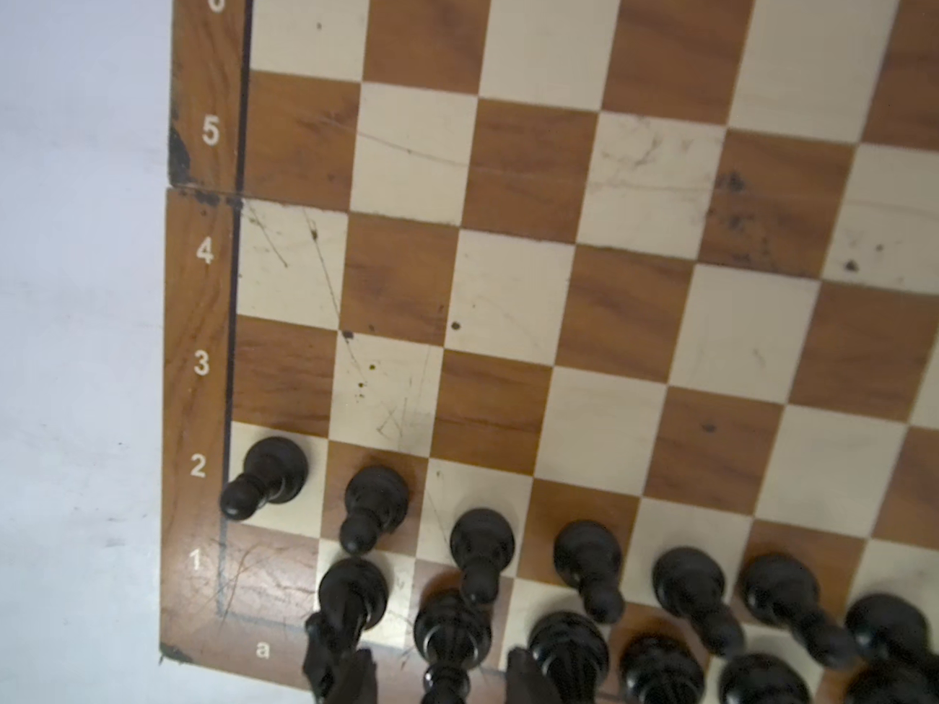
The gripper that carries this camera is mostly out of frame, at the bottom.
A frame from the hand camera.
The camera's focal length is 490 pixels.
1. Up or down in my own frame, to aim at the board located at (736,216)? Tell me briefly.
Up, in its own frame.
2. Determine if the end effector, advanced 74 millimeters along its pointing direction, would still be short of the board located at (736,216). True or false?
False
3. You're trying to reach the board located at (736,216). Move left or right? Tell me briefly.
Hmm, right.
